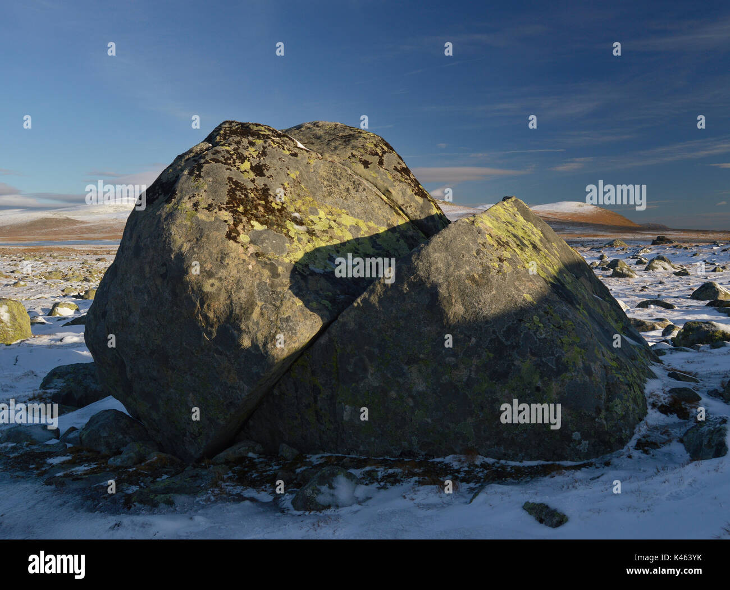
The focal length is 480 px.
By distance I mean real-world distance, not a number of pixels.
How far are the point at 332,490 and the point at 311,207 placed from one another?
3.33m

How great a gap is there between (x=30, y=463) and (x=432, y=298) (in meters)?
5.14

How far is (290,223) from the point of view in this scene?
579cm

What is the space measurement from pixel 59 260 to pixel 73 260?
1.12m

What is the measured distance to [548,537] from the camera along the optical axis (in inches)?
137

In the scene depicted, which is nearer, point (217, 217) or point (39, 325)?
point (217, 217)

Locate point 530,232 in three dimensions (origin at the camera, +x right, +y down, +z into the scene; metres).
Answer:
(2.30, -0.87, 6.72)

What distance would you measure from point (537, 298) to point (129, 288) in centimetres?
464

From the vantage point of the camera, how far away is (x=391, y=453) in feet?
17.0

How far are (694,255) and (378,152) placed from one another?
3085 centimetres

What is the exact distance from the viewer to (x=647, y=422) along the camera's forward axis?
17.4ft

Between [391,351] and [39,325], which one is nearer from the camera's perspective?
[391,351]

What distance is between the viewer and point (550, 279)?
573 cm

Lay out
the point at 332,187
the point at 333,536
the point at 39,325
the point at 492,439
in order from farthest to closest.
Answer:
the point at 39,325, the point at 332,187, the point at 492,439, the point at 333,536

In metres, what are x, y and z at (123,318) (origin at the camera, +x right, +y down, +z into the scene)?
(-2.86, 0.28, 5.73)

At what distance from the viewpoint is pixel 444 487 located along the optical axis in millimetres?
4508

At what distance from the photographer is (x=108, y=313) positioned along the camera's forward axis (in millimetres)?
5973

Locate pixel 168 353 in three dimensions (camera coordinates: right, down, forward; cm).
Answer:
(-220, 66, 541)

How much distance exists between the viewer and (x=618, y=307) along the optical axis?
7.91 meters

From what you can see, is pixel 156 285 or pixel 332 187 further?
pixel 332 187

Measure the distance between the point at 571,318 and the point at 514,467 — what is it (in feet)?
5.50

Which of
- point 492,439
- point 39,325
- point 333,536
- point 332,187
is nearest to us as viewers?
point 333,536

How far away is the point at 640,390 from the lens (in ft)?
18.6
